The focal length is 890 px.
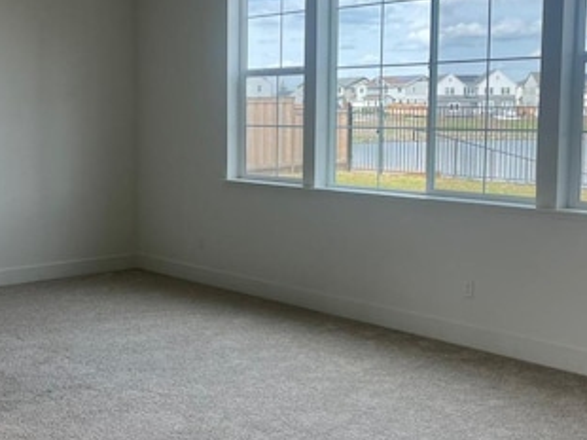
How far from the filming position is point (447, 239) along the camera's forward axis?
537cm

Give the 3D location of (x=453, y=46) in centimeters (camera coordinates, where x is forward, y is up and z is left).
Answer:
(535, 102, -93)

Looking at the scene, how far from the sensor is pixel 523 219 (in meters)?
5.01

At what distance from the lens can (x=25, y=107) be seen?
22.0ft

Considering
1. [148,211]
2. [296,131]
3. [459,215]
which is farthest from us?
[148,211]

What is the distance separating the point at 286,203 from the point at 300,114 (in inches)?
24.8

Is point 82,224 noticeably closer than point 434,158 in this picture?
No

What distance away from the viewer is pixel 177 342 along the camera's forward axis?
5.21 m

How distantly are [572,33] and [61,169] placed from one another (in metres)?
3.99

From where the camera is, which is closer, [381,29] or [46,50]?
[381,29]

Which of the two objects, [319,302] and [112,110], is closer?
[319,302]

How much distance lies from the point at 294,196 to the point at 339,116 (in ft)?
2.08

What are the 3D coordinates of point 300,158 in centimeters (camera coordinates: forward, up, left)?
(632, 44, -4)

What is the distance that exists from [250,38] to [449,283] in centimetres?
244

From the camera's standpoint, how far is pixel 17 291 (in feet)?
21.3

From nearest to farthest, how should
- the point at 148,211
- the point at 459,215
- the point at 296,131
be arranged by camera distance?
the point at 459,215, the point at 296,131, the point at 148,211

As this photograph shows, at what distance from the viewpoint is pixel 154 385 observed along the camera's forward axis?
4.40 m

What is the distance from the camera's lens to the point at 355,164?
19.7ft

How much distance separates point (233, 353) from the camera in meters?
5.02

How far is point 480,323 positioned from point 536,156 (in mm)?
1004

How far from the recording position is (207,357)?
492 centimetres

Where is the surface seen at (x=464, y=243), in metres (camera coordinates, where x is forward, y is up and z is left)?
(5.29, -0.13, -0.97)

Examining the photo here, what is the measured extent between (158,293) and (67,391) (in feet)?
7.54
